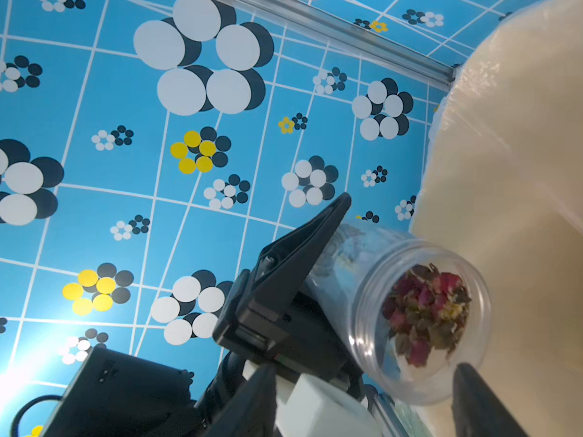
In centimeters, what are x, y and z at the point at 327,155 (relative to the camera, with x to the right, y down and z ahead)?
(8.4, -12.7, 66.8)

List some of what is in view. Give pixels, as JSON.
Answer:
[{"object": "dried flower tea", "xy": [423, 311]}]

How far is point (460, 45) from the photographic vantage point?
58.0 cm

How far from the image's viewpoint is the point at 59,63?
0.593 m

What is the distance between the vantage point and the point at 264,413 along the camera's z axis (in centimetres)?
9.0

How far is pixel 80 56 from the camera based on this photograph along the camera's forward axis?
1.951 ft

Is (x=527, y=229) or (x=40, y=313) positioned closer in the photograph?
(x=527, y=229)

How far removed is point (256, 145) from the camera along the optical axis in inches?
25.52

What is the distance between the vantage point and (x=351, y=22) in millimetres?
627

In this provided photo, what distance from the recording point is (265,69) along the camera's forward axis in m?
0.628

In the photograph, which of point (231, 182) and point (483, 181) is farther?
point (231, 182)

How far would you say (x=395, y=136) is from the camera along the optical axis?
2.225ft

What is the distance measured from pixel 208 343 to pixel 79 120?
0.445 meters

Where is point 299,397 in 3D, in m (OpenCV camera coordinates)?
(0.005, 0.067, 0.132)

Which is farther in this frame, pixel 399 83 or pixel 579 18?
pixel 399 83

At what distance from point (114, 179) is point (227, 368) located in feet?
1.679

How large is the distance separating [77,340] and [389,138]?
2.301 ft

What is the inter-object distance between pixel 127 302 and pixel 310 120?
475 mm
